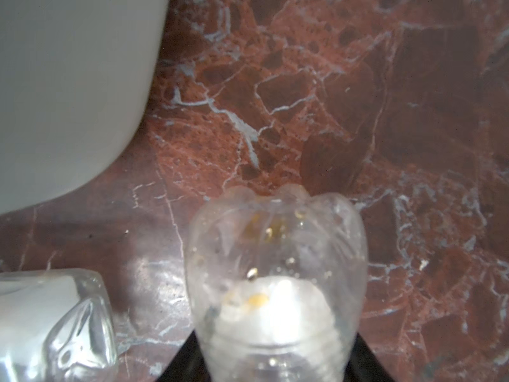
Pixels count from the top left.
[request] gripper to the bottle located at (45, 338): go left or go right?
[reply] Left.
